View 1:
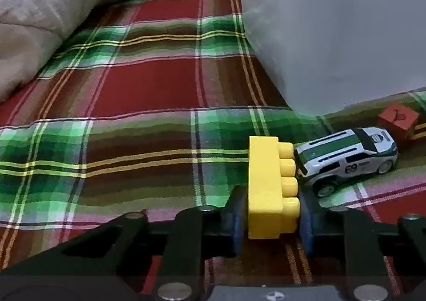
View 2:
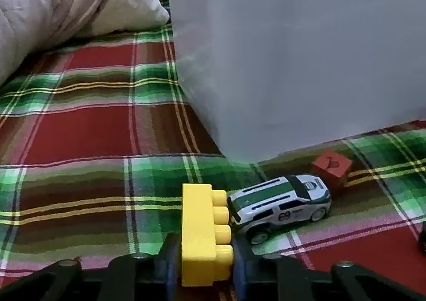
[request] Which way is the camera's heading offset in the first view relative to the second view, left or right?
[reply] left
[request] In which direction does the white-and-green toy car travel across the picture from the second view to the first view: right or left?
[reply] right
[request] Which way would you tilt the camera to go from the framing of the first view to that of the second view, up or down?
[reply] up
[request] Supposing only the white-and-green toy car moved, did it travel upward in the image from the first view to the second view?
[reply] no
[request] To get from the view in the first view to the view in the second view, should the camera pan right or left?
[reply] right
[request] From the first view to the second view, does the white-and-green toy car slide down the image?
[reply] yes
